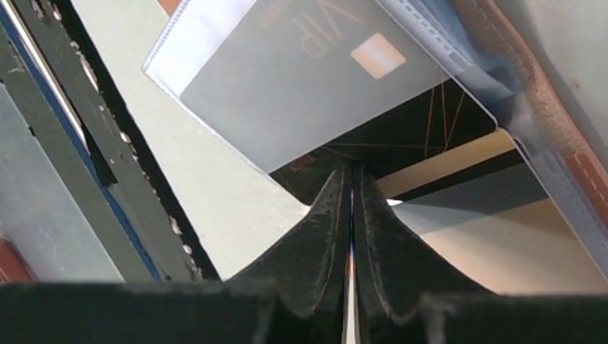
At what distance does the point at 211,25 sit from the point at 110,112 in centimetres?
14.5

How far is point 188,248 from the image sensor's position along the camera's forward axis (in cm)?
29.4

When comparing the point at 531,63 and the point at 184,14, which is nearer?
the point at 531,63

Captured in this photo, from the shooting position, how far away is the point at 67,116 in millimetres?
303

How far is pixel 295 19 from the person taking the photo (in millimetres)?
121

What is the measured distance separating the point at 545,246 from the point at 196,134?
144mm

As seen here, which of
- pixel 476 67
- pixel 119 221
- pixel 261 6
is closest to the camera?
pixel 476 67

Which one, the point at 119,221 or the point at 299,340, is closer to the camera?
the point at 299,340

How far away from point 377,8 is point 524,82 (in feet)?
0.110

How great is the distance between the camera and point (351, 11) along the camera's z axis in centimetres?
11.1

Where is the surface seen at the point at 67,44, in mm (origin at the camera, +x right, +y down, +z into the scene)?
(-108, -59, 255)

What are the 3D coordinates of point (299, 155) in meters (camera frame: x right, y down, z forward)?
(-0.001, -0.005, 0.157)

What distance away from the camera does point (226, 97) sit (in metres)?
0.155

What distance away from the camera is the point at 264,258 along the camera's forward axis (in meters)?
0.091

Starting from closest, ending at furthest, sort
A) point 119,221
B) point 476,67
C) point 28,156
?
point 476,67, point 119,221, point 28,156

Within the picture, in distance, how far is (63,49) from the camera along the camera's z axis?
26.1 cm

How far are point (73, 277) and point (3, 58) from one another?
257mm

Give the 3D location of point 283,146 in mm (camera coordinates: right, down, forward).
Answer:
(-6, -8, 157)

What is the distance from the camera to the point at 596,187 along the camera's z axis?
0.355 feet

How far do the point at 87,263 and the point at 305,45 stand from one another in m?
0.380

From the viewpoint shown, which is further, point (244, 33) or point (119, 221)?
point (119, 221)

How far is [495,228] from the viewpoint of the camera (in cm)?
13.0
